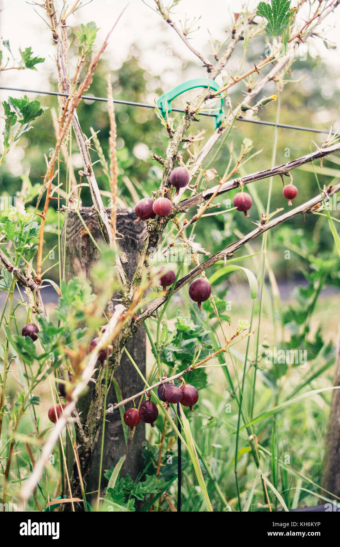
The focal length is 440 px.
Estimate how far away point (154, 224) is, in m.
0.36
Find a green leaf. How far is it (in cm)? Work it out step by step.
Location: (26, 108)
Opposite edges: (8, 100), (41, 115)
Size in pixels = √((41 − 8)² + (115 − 100)²) = 36 px
Real size ≈ 2.8 cm
Depth = focal length × real size / size in pixels = 440 × 2.8 / 36 = 34.2 cm
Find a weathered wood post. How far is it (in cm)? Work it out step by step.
Location: (136, 345)
Opposite edges: (90, 207), (105, 483)
Size in pixels = √((105 − 90)² + (483 − 207)²) = 276 px
Real size ≈ 27.2 cm
Depth = focal length × real size / size in pixels = 440 × 27.2 / 276 = 43.4 cm
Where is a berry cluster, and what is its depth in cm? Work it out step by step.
Location: (165, 396)
Opposite edges: (124, 421), (194, 387)
Size in pixels = √((194 − 124)² + (421 − 387)²) = 78 px
Real size ≈ 6.4 cm
Depth = focal length × real size / size in pixels = 440 × 6.4 / 78 = 36.1 cm
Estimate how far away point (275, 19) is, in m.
0.34
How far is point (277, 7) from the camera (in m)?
0.34
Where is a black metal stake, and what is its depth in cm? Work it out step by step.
Location: (179, 461)
Opposite edges: (178, 402), (179, 512)
Size in pixels = √((179 − 178)² + (512 − 402)²) = 110 px
Real size ≈ 9.5 cm
Depth = focal length × real size / size in pixels = 440 × 9.5 / 110 = 38.0 cm
